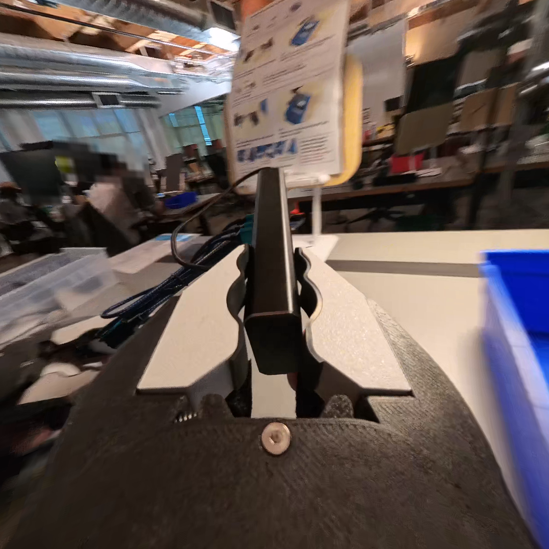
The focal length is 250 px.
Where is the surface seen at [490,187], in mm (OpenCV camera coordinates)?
(1206, -489, 1348)

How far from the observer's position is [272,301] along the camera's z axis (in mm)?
109

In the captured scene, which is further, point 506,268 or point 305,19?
point 305,19

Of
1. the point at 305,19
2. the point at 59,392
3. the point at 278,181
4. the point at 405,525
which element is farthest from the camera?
the point at 305,19

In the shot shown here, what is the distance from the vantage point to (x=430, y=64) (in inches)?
50.28

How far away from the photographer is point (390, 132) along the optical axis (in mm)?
3670

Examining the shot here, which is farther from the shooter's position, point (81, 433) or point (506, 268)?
point (506, 268)

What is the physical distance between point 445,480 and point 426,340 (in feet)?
1.05

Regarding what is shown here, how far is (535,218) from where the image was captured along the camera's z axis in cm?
214.1

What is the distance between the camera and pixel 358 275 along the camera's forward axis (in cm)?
47.3

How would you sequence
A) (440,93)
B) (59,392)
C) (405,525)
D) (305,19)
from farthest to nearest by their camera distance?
(440,93) → (305,19) → (59,392) → (405,525)

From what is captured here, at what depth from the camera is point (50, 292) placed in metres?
0.56

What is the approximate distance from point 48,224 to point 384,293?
12.817 feet

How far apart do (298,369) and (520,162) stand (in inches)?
69.94

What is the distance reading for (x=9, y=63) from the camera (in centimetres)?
352.0

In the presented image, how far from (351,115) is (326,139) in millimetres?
60

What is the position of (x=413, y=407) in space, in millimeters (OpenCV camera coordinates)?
(34, 33, 61)

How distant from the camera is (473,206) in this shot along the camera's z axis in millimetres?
1349

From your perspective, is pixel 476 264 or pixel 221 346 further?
pixel 476 264

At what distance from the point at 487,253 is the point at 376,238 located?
32.1 cm

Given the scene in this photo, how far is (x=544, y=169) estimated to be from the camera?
3.999 ft

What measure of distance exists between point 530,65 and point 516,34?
3.621 ft

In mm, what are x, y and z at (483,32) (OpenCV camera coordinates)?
(921, -1063, 1046)
